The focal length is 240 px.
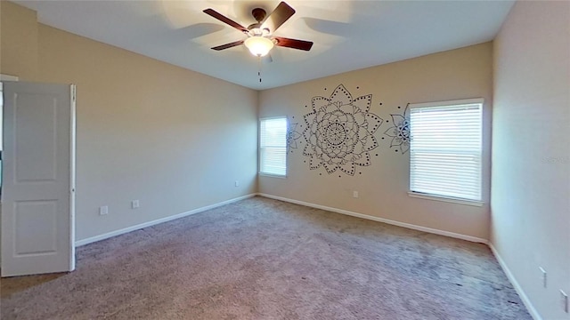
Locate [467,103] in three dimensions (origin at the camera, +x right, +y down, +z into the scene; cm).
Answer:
(258, -80, 339)

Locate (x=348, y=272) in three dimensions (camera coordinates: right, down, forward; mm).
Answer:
(688, 1218, 2586)

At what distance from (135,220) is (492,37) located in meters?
5.73

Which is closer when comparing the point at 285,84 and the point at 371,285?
the point at 371,285

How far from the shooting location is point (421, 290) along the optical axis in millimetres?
2268

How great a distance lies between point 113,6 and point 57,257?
270cm

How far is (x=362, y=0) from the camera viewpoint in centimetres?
232

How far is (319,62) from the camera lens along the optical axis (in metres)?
4.05

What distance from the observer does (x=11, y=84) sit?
7.79ft

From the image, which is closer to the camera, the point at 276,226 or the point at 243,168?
the point at 276,226

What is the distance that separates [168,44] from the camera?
334cm

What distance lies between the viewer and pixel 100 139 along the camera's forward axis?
335 cm

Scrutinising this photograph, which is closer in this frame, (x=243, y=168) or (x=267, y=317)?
(x=267, y=317)

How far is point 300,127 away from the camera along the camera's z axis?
5371 millimetres

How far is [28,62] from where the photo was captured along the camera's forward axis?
2627mm

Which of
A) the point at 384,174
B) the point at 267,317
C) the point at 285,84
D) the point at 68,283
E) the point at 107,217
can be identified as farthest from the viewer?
the point at 285,84

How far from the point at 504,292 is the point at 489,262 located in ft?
2.15

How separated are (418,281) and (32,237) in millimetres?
3999

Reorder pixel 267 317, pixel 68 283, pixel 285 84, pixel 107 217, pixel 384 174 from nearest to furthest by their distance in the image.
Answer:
1. pixel 267 317
2. pixel 68 283
3. pixel 107 217
4. pixel 384 174
5. pixel 285 84

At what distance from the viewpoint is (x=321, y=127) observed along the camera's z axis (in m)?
5.03

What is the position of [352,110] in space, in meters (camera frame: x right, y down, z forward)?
(1.29, -0.95, 4.59)

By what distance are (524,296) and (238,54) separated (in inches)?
170

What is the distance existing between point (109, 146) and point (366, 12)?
3769mm
